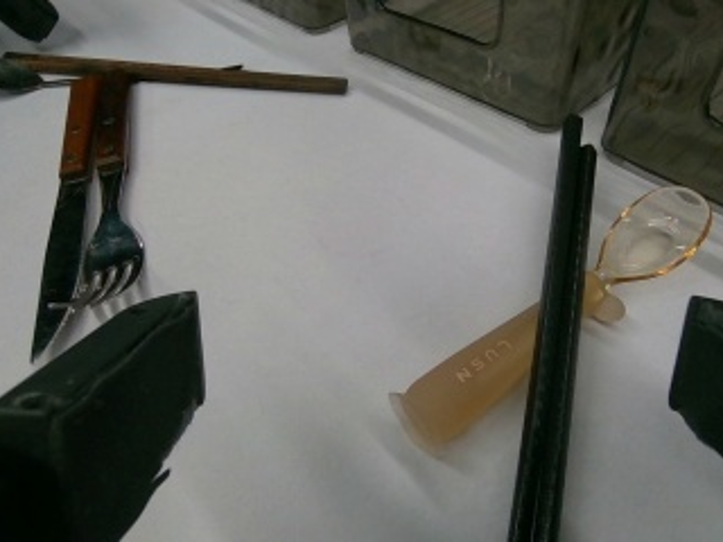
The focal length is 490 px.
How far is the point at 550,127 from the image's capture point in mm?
222

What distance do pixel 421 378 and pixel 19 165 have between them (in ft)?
0.810

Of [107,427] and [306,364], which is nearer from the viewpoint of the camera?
[107,427]

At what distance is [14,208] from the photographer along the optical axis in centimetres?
23.9

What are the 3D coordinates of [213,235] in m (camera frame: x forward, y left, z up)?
(0.208, 0.061, 0.015)

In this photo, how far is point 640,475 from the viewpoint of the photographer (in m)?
0.126

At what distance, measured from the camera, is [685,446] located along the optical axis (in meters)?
0.129

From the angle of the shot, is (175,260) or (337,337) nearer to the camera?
(337,337)

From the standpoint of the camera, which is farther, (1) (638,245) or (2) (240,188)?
(2) (240,188)

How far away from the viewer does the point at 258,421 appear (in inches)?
5.93

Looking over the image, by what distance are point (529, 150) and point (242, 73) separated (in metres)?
0.173

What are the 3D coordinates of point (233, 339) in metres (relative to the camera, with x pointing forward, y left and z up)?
(0.172, 0.044, -0.024)

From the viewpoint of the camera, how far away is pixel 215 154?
0.809 feet

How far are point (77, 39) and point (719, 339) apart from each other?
1.415 feet

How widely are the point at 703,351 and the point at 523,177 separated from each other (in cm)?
14.2

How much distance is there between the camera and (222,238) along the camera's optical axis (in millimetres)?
207

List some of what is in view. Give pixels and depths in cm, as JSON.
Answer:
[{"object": "wooden-handled knife", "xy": [59, 226], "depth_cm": 21.6}, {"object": "amber plastic spoon", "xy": [495, 369], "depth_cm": 13.7}]

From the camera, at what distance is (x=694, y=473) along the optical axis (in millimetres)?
124
